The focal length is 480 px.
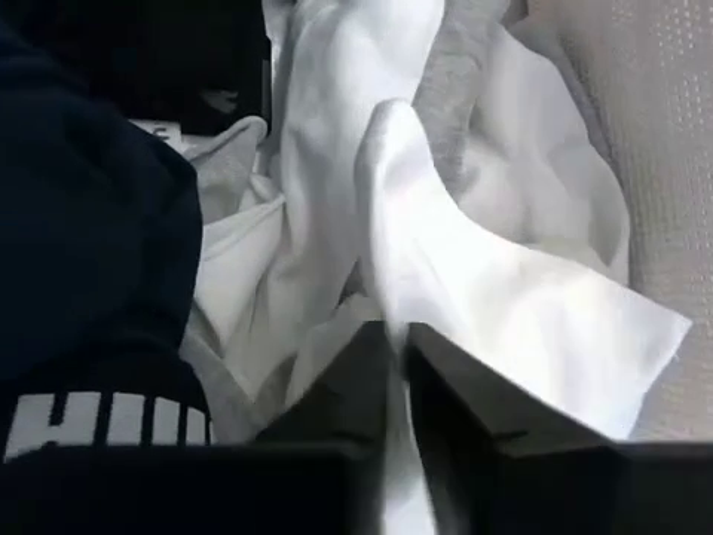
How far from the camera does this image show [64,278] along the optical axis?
9.1cm

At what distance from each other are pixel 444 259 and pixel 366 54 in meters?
0.087

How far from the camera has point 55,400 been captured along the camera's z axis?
8.9 centimetres

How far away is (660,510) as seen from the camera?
0.115ft

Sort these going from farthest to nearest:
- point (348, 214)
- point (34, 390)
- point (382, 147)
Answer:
1. point (348, 214)
2. point (382, 147)
3. point (34, 390)

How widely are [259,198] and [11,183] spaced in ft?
0.308

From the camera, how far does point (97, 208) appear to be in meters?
0.098

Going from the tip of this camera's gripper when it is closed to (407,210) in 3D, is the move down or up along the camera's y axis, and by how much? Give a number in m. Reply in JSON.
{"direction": "up", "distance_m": 0.032}

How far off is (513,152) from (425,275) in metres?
0.088

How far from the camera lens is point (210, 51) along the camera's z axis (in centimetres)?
17.1

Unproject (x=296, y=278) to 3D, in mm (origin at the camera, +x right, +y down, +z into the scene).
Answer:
(-21, 4, 168)

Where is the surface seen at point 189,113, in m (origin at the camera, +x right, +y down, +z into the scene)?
(-0.060, -0.055, 0.172)

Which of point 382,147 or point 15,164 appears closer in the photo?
point 15,164

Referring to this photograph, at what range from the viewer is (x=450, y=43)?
167 mm

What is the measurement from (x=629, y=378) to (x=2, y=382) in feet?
0.508

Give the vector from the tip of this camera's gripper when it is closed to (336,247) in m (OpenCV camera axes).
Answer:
(-0.016, -0.025, 0.053)

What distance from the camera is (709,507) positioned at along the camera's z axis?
0.035 metres

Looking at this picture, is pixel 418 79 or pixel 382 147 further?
pixel 418 79

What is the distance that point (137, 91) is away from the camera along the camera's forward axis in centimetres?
16.6

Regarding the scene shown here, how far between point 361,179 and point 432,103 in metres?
0.061

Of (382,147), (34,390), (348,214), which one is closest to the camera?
(34,390)

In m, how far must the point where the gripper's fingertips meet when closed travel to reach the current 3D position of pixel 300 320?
0.061

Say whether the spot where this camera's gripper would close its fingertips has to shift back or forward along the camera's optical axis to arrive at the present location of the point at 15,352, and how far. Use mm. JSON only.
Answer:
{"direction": "back", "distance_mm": 24}

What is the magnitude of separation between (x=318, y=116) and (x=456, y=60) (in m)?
0.052

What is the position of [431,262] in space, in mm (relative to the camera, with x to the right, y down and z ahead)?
(18, -1, 115)

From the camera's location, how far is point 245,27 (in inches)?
6.95

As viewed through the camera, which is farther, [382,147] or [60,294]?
[382,147]
